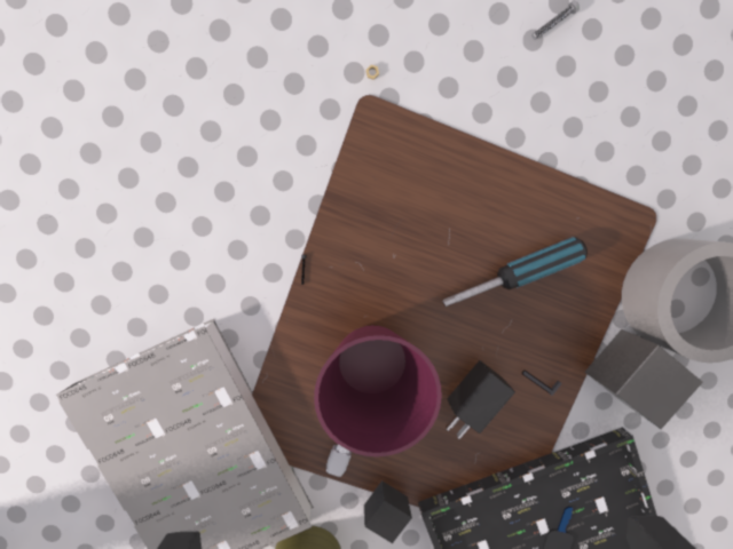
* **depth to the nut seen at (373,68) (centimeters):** 37.2
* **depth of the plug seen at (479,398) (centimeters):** 37.9
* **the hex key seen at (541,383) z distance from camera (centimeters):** 41.4
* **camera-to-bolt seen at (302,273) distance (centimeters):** 39.2
